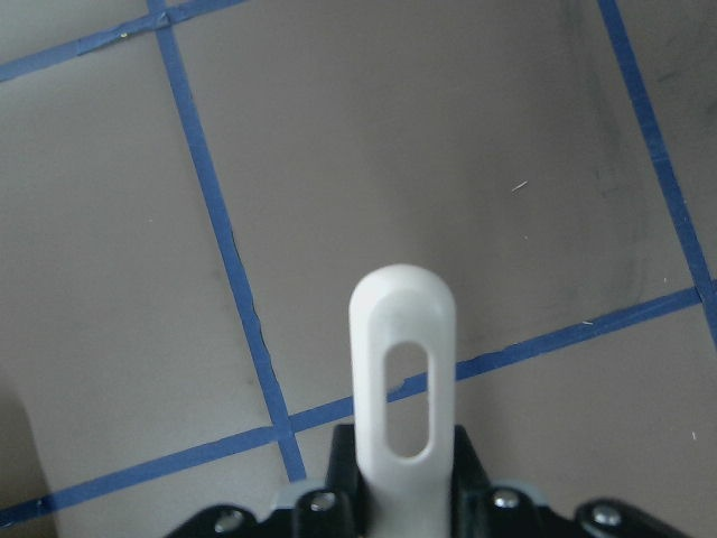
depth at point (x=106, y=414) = 28.8 centimeters.
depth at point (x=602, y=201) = 28.8 centimeters.
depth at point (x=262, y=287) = 28.8 centimeters.
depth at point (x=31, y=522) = 28.6 centimeters.
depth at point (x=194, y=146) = 29.1 centimeters.
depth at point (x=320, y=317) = 28.7 centimeters.
